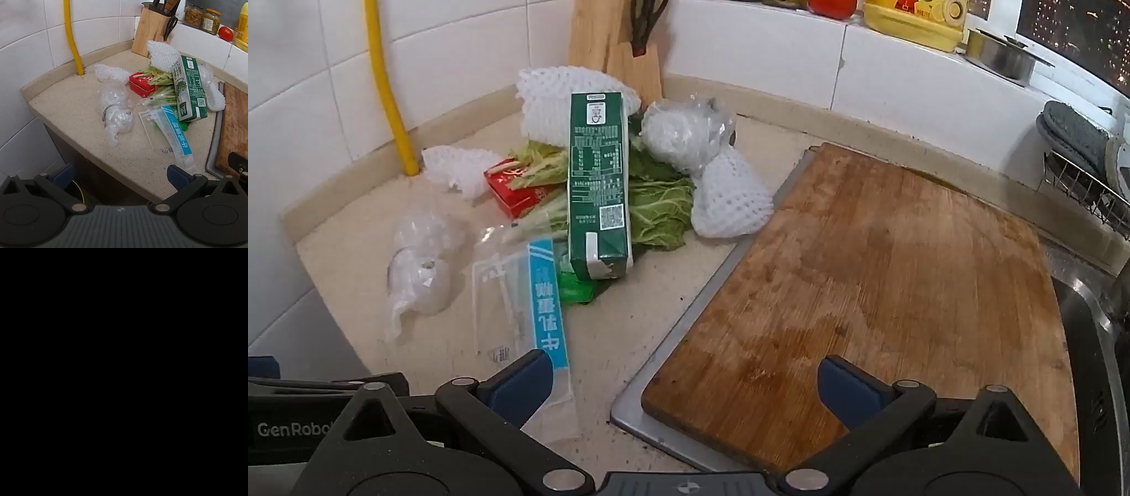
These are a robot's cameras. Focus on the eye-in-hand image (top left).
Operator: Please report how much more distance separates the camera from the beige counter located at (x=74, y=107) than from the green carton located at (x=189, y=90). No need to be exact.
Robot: Around 6 cm deeper.
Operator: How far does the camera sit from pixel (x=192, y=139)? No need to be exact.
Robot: 27 cm or so.
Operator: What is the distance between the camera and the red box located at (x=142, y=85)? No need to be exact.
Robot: Looks like 33 cm.
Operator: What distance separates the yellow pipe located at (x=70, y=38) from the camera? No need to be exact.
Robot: It's 35 cm away.
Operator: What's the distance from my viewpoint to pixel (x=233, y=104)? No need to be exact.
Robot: The depth is 33 cm.
